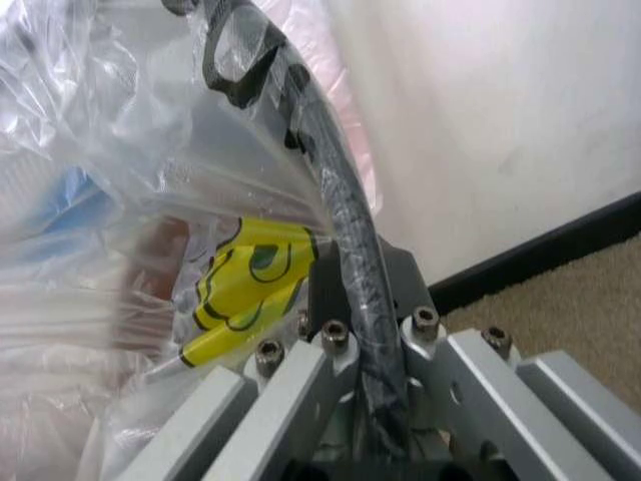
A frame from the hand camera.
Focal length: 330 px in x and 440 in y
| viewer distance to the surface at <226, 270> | 5 inches |
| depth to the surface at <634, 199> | 17 inches |
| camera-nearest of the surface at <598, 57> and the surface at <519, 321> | the surface at <598, 57> |
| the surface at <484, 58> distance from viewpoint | 14 inches |
